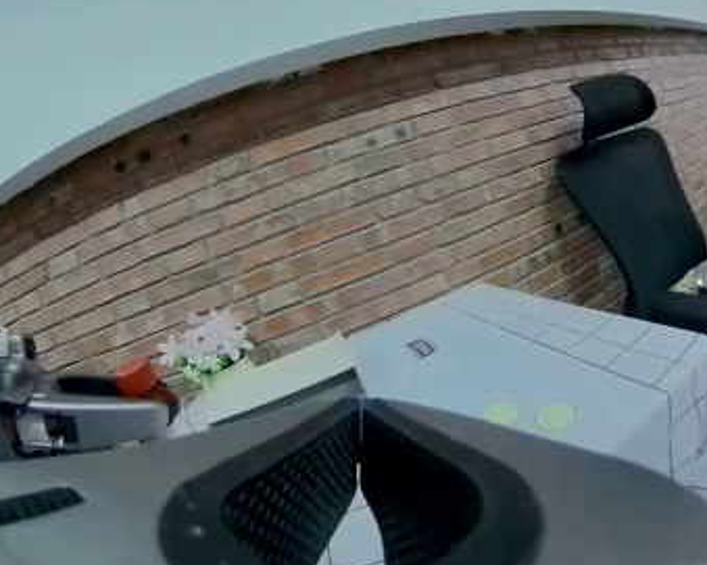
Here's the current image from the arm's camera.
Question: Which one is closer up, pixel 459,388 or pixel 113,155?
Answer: pixel 459,388

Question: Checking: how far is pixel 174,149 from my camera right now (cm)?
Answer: 70.5

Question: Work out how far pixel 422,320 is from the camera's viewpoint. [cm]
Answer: 73.6

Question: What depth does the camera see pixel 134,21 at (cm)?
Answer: 51.2

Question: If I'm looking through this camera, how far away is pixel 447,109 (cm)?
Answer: 78.5

